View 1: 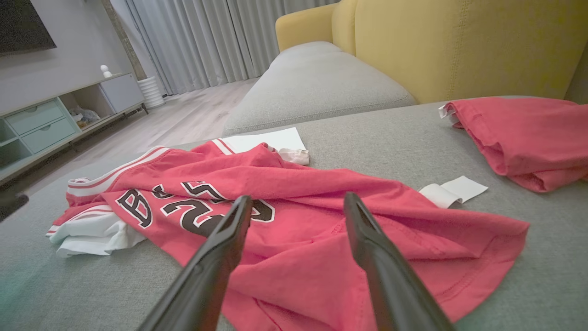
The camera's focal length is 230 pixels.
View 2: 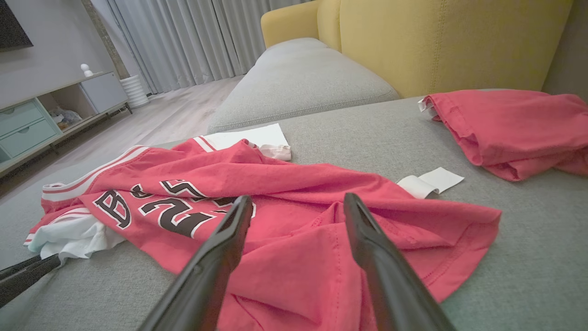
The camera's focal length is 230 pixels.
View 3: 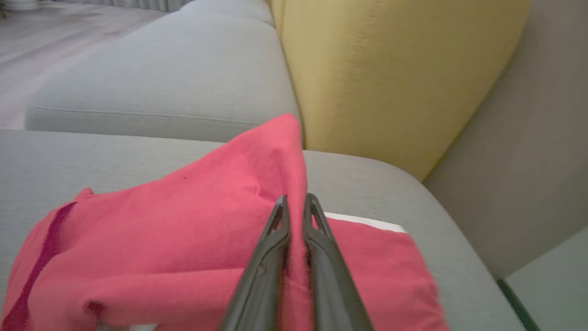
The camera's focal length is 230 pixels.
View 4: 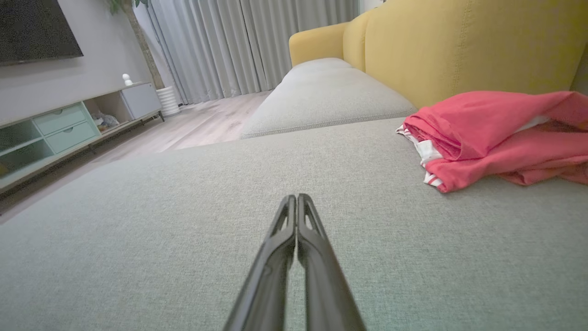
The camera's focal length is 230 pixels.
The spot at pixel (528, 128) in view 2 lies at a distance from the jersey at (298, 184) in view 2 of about 21.8 centimetres.
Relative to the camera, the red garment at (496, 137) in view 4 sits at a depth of 22.5 centimetres.
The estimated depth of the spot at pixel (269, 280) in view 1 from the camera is 14.3 centimetres.
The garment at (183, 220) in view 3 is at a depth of 13.5 centimetres.
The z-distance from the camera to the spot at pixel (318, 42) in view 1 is 213.0 centimetres.
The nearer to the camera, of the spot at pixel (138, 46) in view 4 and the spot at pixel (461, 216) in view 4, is the spot at pixel (461, 216) in view 4.
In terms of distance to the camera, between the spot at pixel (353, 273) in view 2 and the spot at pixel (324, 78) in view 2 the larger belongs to the spot at pixel (324, 78) in view 2.
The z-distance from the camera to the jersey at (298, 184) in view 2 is 20.9 centimetres.
